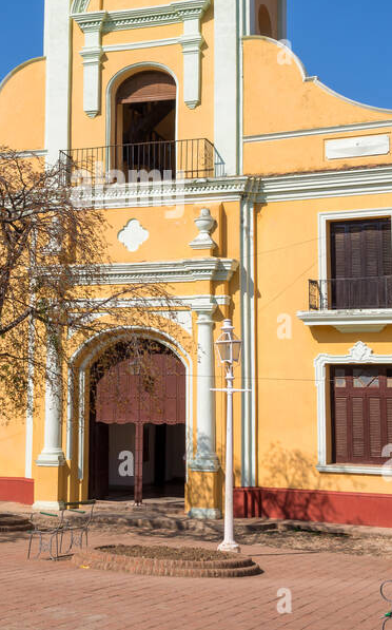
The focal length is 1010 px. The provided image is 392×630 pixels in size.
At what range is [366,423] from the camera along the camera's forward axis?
19662 mm

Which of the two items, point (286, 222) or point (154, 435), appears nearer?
point (286, 222)

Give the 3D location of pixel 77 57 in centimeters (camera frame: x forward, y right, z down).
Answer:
(2214, -265, -576)

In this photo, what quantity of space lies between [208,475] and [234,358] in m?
3.35

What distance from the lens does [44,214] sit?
1876cm

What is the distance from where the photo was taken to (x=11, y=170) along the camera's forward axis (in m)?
21.2

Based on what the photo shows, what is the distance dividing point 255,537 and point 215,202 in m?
6.63

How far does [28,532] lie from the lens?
60.0 ft

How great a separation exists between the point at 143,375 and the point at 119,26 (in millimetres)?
7726

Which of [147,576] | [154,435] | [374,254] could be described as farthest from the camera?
[154,435]

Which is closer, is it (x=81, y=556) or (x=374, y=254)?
(x=81, y=556)

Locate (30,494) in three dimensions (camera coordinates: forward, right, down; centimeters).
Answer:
(2158, -353, 379)

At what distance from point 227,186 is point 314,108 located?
236 cm

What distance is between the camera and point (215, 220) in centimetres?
2033

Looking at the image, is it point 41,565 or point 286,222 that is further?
point 286,222

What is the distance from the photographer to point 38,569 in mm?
13584

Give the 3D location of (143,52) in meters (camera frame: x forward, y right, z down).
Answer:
(21.59, -1.13, -5.71)

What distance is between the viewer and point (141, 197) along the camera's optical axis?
20941mm

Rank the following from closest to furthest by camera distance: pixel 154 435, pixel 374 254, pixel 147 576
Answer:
pixel 147 576, pixel 374 254, pixel 154 435

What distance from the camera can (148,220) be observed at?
68.6 feet

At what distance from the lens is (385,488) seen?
63.1 ft

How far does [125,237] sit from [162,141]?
7.51ft

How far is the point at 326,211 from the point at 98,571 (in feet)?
30.6
